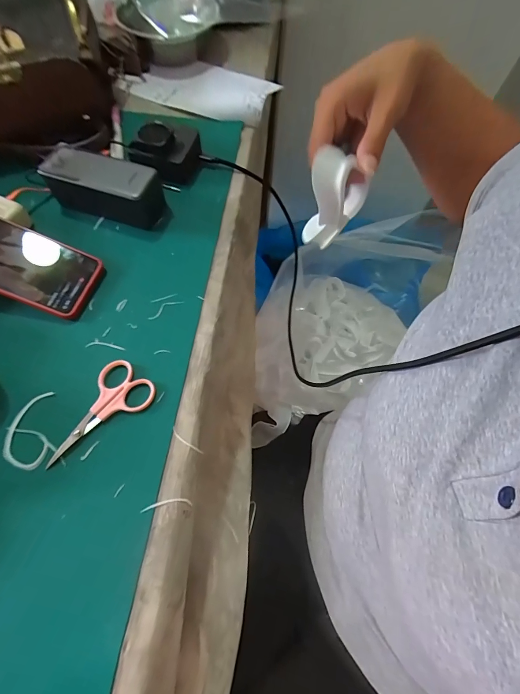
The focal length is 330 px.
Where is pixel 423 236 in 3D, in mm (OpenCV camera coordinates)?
(275, -184, 557)

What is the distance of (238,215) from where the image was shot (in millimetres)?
438

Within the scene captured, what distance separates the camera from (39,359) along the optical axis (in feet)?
1.104

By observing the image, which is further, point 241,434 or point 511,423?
point 241,434

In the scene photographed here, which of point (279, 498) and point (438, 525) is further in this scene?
point (279, 498)

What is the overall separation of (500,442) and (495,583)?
7.6 cm

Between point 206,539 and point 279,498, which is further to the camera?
point 279,498

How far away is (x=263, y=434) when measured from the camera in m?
0.608

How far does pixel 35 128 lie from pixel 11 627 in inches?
21.06

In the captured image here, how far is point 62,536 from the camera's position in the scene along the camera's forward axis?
277mm

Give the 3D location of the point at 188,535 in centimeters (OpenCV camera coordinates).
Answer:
(-6.3, 16.4, 29.1)

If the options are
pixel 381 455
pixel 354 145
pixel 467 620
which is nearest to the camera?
pixel 467 620

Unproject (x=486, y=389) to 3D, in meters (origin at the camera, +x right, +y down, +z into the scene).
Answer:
(0.133, 0.025, 0.195)

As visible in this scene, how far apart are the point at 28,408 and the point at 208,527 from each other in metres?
0.217

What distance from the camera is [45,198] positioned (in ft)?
1.361

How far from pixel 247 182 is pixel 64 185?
0.225 m

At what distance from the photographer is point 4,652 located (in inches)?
9.69

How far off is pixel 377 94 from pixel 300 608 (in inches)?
22.59

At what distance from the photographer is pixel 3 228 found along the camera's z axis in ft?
1.173

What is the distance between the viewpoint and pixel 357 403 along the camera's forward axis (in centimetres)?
38.1

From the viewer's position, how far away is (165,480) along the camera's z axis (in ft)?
0.977

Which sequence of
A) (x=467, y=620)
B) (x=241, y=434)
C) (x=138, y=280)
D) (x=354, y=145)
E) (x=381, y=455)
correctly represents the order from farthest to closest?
(x=241, y=434) → (x=138, y=280) → (x=354, y=145) → (x=381, y=455) → (x=467, y=620)

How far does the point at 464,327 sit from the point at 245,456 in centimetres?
29.9
